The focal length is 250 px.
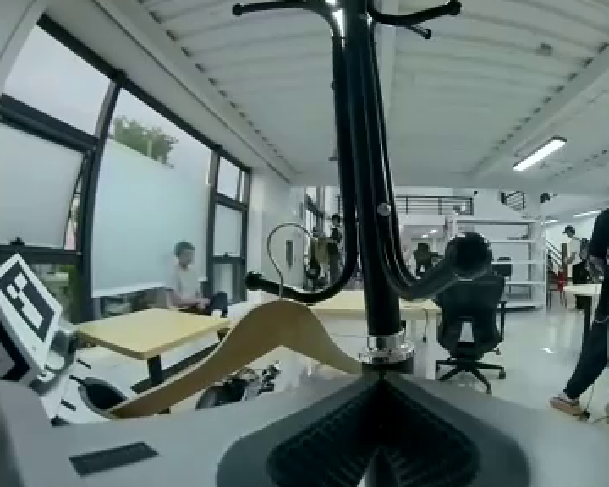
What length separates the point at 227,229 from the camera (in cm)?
377.9

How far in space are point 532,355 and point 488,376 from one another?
2.438ft

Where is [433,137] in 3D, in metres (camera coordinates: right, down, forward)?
(1.705, -1.493, 3.017)

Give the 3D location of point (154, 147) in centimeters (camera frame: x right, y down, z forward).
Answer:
(-157.5, -94.5, 252.5)

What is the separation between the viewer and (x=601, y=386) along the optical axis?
2.961ft

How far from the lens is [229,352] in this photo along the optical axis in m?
0.229

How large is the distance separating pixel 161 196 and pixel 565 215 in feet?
19.890

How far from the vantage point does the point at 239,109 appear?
2.973 m

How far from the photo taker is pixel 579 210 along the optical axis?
9.124 ft

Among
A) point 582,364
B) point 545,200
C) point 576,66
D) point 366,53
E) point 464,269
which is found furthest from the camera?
point 545,200

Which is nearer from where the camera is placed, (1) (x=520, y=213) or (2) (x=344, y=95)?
(2) (x=344, y=95)

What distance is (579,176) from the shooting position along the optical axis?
2613 mm

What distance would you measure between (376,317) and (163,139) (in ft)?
10.143

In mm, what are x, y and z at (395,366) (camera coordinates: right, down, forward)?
(75, 110, 202)

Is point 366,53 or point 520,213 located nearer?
point 366,53

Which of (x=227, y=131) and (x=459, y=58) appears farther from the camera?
(x=227, y=131)

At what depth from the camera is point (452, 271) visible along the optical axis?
0.100m

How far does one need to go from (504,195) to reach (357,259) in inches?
192.56

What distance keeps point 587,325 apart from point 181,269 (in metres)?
4.202

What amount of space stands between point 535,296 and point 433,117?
11.738 ft

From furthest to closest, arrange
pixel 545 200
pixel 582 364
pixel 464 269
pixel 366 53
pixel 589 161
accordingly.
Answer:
pixel 545 200 > pixel 589 161 > pixel 582 364 > pixel 366 53 > pixel 464 269

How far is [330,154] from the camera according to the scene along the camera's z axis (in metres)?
3.981

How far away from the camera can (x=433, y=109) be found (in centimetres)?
244.3
